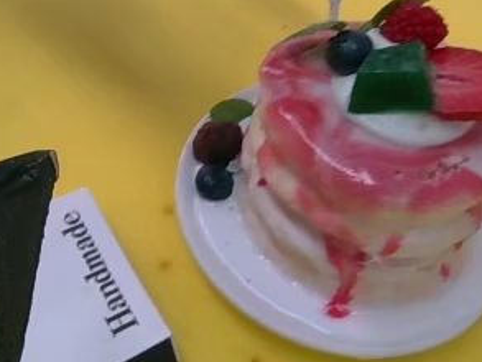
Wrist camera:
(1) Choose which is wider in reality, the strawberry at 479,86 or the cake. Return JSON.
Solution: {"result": "cake"}
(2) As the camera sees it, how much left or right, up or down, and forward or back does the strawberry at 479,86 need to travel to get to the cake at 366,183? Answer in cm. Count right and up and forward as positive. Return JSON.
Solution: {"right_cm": -3.1, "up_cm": -2.7, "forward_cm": 0.2}
